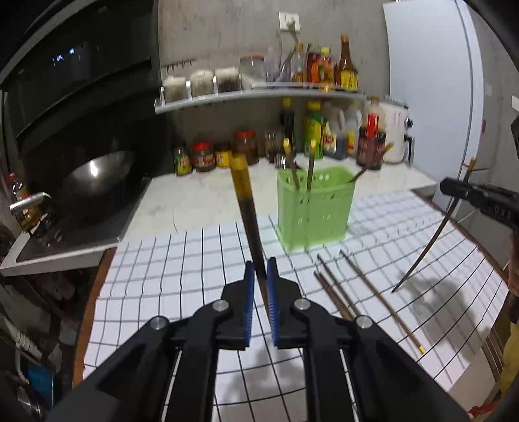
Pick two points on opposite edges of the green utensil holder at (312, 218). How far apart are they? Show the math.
Real size ~ 14.9 cm
Opposite edges: (316, 170), (316, 244)
Size in the image = 244 - 170 = 74 px
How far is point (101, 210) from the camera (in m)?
0.52
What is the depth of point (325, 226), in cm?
36.6
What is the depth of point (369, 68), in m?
0.66
